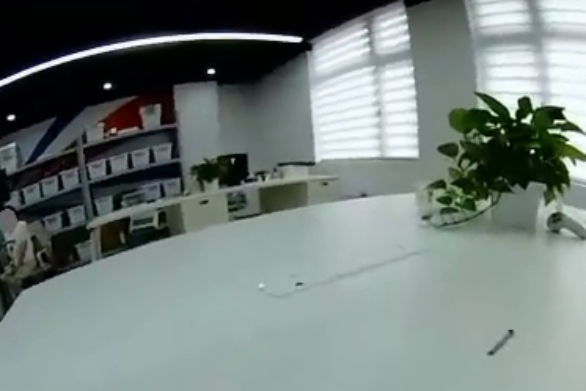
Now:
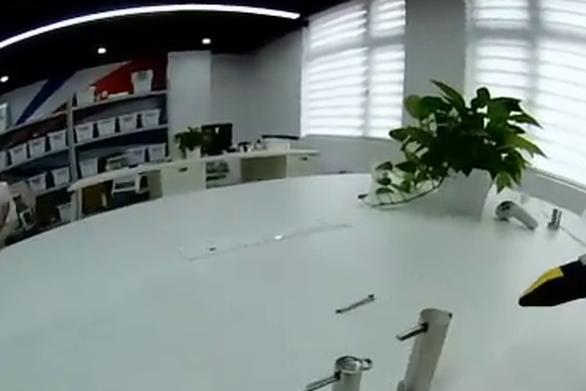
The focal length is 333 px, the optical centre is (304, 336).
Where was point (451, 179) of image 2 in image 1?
[510, 194]
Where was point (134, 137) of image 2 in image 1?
[148, 172]
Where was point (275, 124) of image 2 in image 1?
[289, 151]
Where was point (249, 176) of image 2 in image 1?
[268, 206]
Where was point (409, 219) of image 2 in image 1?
[473, 238]
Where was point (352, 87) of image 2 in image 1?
[363, 107]
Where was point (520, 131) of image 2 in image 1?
[566, 139]
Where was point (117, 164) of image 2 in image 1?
[133, 200]
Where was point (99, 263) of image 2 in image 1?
[154, 304]
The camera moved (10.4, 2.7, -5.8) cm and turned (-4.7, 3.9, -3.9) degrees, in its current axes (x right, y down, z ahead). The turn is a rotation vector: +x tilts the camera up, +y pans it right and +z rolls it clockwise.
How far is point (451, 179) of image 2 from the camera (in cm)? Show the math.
Match in image 1: (510, 194)
Lens distortion: too large to triangulate
Depth by eye ≈ 69.8 cm
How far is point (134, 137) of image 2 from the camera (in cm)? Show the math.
Match in image 1: (148, 172)
Lens distortion: too large to triangulate
Depth by eye ≈ 373.4 cm
